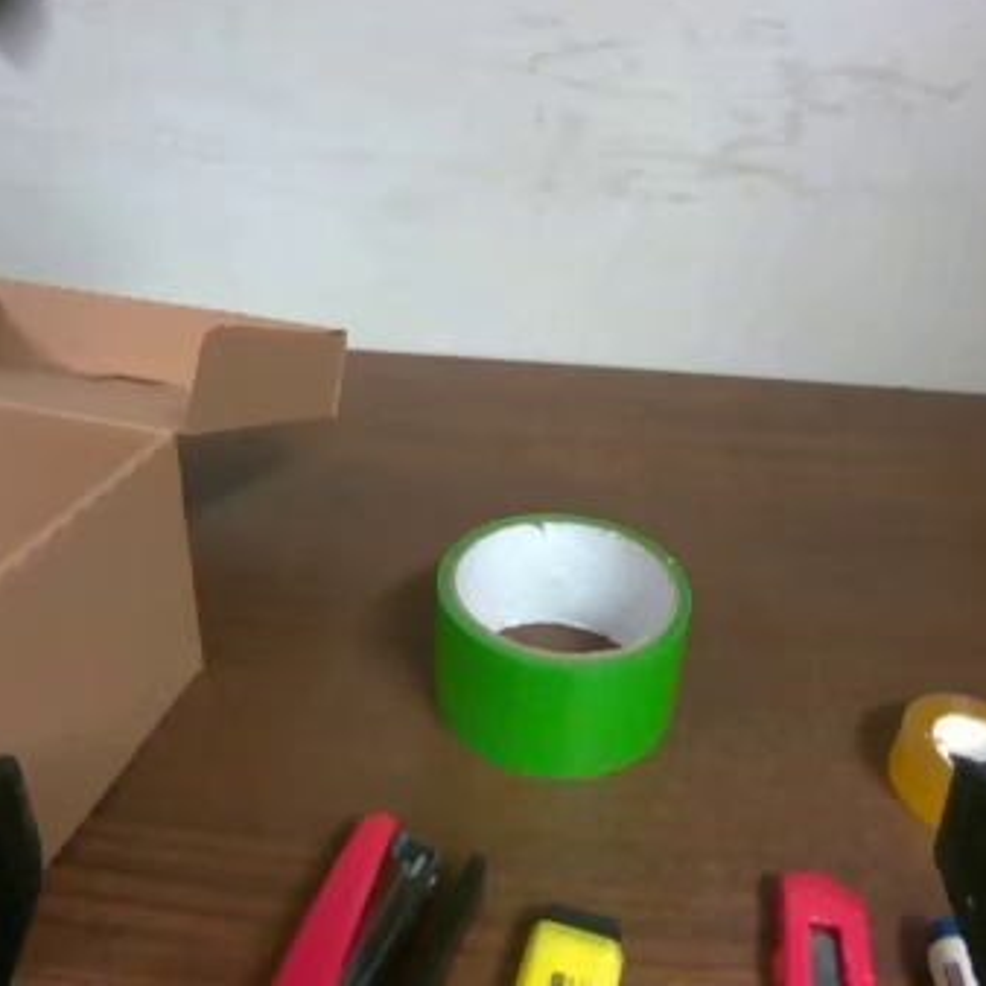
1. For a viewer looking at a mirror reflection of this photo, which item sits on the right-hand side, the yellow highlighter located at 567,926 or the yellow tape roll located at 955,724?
the yellow highlighter
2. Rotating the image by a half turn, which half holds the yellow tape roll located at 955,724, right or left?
left
